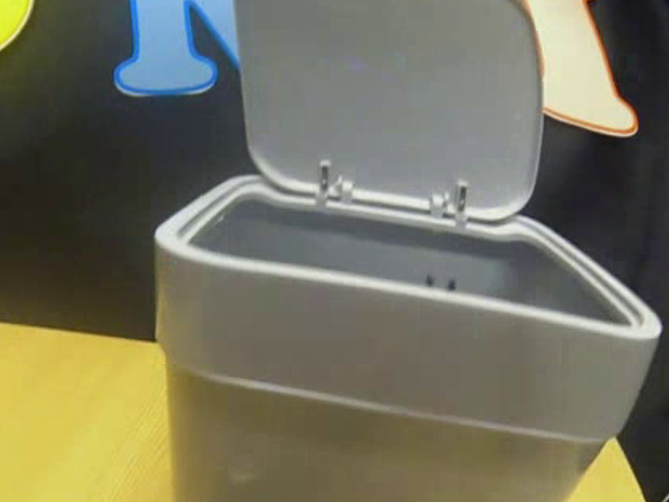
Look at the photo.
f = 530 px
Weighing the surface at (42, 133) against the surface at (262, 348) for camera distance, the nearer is the surface at (262, 348).
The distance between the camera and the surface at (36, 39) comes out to 48.7cm.
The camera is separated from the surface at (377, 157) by 32.3cm.
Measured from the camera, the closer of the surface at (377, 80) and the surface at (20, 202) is the surface at (377, 80).
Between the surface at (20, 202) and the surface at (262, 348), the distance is 54.1cm.
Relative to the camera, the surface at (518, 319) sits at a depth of 14.5cm.
